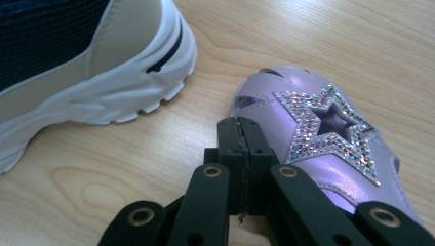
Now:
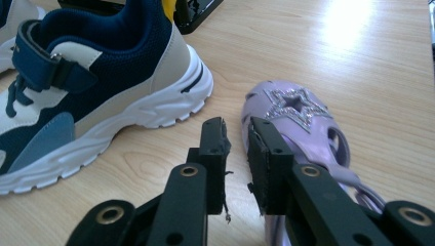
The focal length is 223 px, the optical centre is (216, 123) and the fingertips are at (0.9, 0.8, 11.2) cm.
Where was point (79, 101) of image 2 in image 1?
out of view
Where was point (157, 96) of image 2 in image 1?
[104, 81]
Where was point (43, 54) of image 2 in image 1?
out of view
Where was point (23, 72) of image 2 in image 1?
out of view
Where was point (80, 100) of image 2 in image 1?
out of view
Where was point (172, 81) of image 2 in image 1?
[131, 55]
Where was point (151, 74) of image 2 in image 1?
[87, 45]
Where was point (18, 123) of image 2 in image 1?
out of view
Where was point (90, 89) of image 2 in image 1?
out of view
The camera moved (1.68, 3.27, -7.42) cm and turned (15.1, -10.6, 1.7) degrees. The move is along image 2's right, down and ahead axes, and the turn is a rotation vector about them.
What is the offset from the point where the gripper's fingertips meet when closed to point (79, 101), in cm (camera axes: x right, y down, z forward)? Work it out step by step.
In image 1: out of view, so can't triangulate
Estimated depth ≈ 15.6 cm
Right of the camera = (x - centre x) · depth / focal length = (79 - 216) · 15.6 / 223 = -9.6 cm
Down from the camera = (y - centre y) · depth / focal length = (101 - 123) · 15.6 / 223 = -1.5 cm
Offset = (right, down, depth) - fingertips = (-9.6, -1.5, 15.6) - (0.9, 0.8, 11.2) = (-10.5, -2.3, 4.4) cm
Is that point where the fingertips would close? no
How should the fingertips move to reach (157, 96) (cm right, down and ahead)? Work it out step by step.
In image 1: (104, 81)
Lens distortion: small
Without the rotation = (104, 81) rotated by (-15.1, 10.6, -1.7) degrees = (153, 144)
Parallax in y = 144 - 96 = 48 px
Pixels from centre = 144 - 123 = 21 px
Depth = (focal length · move down - pixels from centre · move ahead) / parallax = (223 · 3.27 - 21 · (-7.42)) / 48 = (729.21 - (-155.82)) / 48 = 885.03 / 48 = 18.4 cm
Right of the camera = (x - centre x) · depth / focal length = (157 - 216) · 18.4 / 223 = -4.9 cm
Down from the camera = (y - centre y) · depth / focal length = (96 - 123) · 18.4 / 223 = -2.2 cm
Offset = (right, down, depth) - fingertips = (-4.9, -2.2, 18.4) - (0.9, 0.8, 11.2) = (-5.8, -3.0, 7.2) cm
Is that point where the fingertips would close? no
